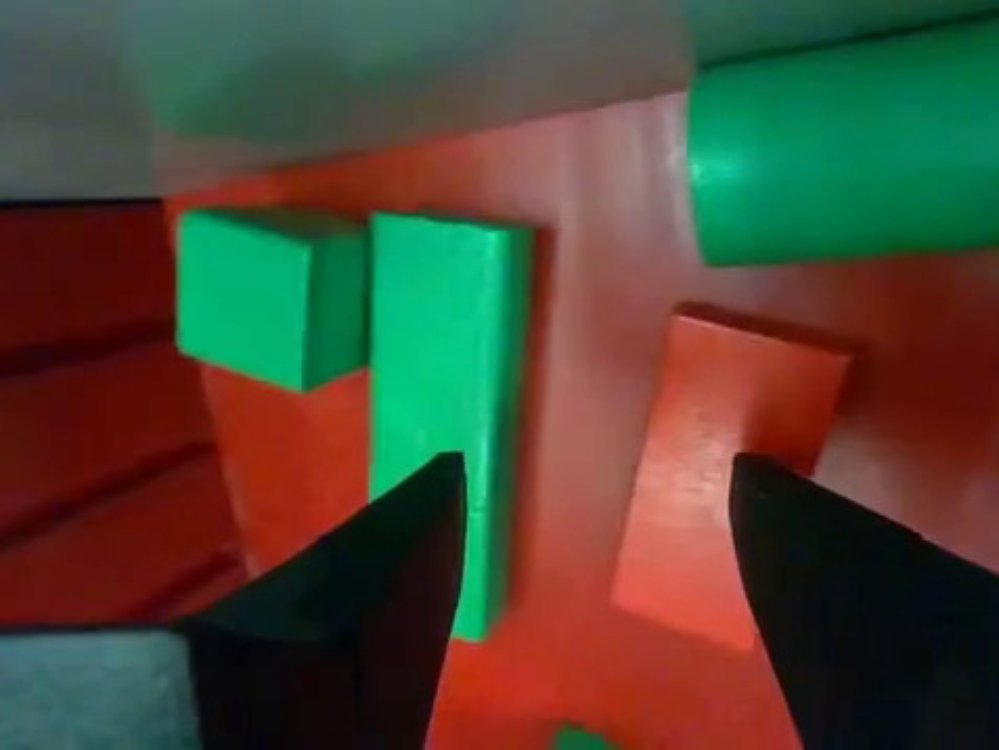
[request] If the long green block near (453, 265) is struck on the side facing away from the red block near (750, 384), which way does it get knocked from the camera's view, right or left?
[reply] Right
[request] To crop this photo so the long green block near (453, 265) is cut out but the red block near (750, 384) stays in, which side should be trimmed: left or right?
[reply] Left
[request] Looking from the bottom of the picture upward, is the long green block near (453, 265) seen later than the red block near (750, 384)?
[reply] Yes
